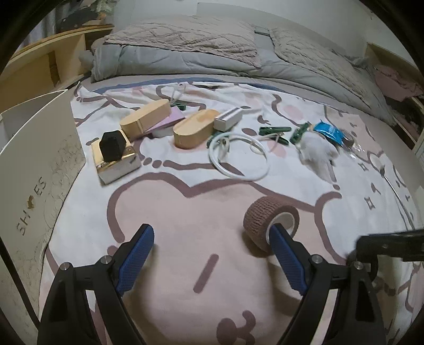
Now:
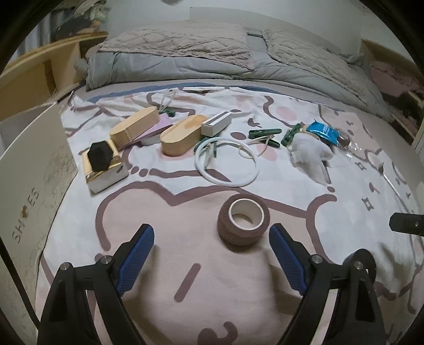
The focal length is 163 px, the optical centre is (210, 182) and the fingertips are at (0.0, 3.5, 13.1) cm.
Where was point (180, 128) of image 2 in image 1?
[193, 121]
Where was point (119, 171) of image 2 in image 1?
[132, 161]
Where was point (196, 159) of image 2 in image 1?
[210, 152]
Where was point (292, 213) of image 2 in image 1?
[301, 208]
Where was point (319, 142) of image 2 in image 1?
[325, 141]
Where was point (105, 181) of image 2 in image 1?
[117, 171]
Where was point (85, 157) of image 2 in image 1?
[95, 147]
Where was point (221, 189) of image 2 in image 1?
[235, 183]
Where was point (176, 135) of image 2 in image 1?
[189, 128]
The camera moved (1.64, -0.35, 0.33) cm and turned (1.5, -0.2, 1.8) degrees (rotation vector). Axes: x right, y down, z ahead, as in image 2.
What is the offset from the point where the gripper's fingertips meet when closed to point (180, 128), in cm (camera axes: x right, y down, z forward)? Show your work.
Same point in image 1: (193, 121)
Lens distortion: small
Without the rotation = (193, 121) rotated by (-1.5, 0.2, -1.8) degrees = (192, 126)
Parallax in x = 192 − 180 = 12 px
Pixels from centre = 192 − 210 = -18 px
Depth = (focal length × move right − pixels from centre × move ahead) ÷ parallax = (163 × 1.64 − (-18) × 0.33) ÷ 12 = (267.32 − (-5.94)) ÷ 12 = 273.26 ÷ 12 = 22.8 cm
Right of the camera ≈ -4.4 cm
Down from the camera ≈ -7.9 cm
From the fingertips = (right, down, depth) − fingertips = (-4.4, -7.9, 22.8) − (0.0, 3.5, 13.1) = (-4.4, -11.4, 9.7) cm
Is that point where the fingertips would close? no
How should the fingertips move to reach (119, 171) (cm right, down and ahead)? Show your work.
Same point in image 1: (132, 161)
Lens distortion: too large to triangulate
Depth ≈ 17.2 cm
Right of the camera ≈ -10.8 cm
Down from the camera ≈ -1.3 cm
From the fingertips = (right, down, depth) − fingertips = (-10.8, -1.3, 17.2) − (0.0, 3.5, 13.1) = (-10.8, -4.8, 4.1) cm
Is that point where the fingertips would close? no
